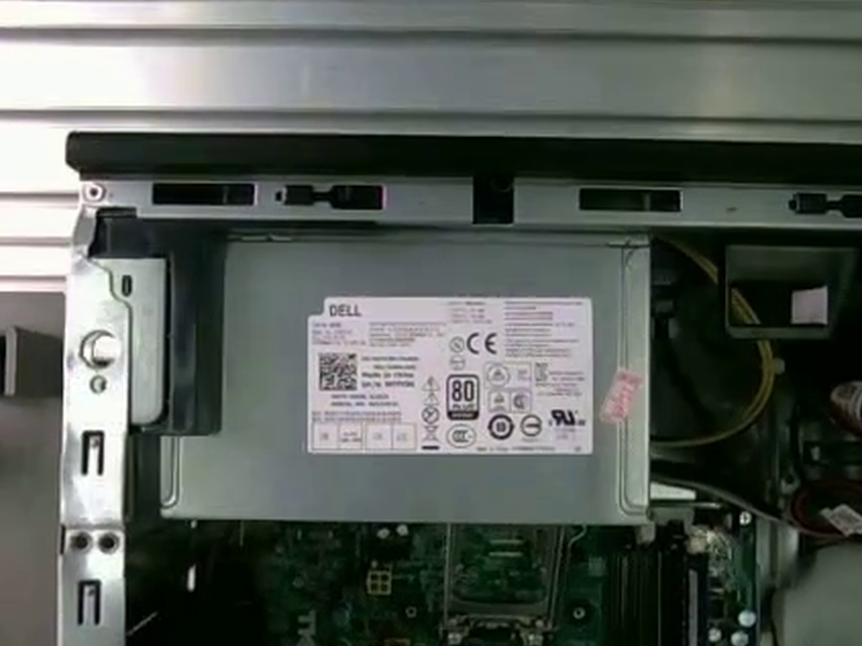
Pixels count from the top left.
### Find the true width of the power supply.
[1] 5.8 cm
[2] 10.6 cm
[2]

